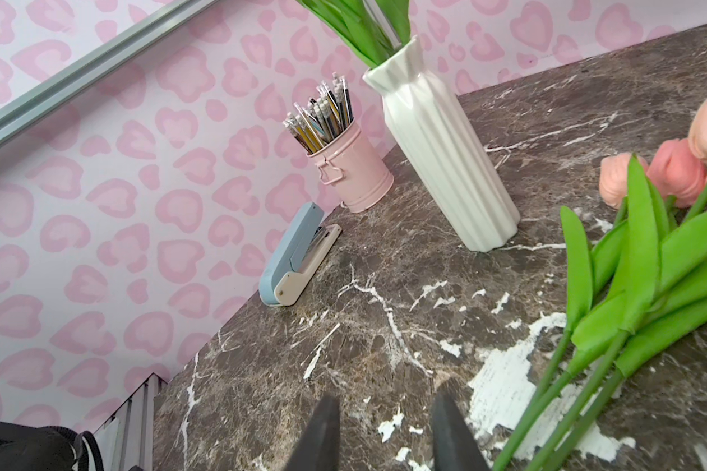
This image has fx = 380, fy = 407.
1. If something is placed just left of the blue stapler in the picture, is it on the side of the blue stapler that faces the white ribbed vase?
No.
2. If this image loads line by line from the bottom up, which of the white ribbed vase or the blue stapler appears on screen first?
The blue stapler.
3. Turn the image a quarter turn anticlockwise: which of the blue stapler or the white ribbed vase is then nearer the left-hand edge?
The white ribbed vase.
4. Is the x-value of the blue stapler larger than that of the white ribbed vase in the image?
No.
5. Assuming the white ribbed vase and the blue stapler were identical in real size, which would cover more pixels, the white ribbed vase or the blue stapler?
The white ribbed vase.
6. If the gripper always grabs whichever remaining object is closest to the camera, would it grab the blue stapler earlier than the white ribbed vase?
No.
